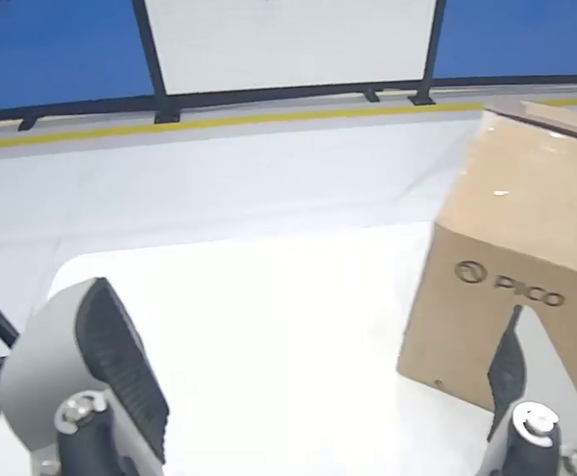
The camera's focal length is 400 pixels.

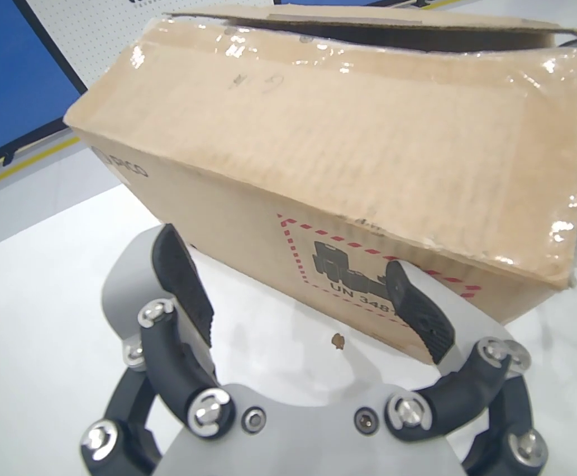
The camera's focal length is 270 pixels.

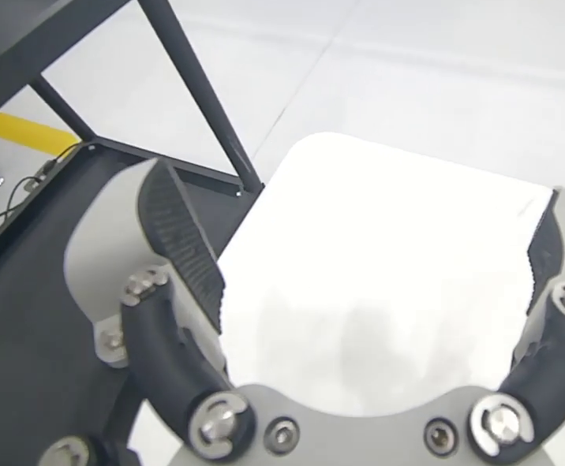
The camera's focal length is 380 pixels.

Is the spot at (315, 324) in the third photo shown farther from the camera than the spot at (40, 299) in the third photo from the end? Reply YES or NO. NO
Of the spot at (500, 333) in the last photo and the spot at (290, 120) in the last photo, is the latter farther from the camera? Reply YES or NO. YES
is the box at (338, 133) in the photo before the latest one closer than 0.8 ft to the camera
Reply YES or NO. YES
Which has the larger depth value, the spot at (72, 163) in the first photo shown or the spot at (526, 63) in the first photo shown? spot at (526, 63) in the first photo shown
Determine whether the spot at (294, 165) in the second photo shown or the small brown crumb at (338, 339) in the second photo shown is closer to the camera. spot at (294, 165) in the second photo shown
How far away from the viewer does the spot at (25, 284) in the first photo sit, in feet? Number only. 4.4
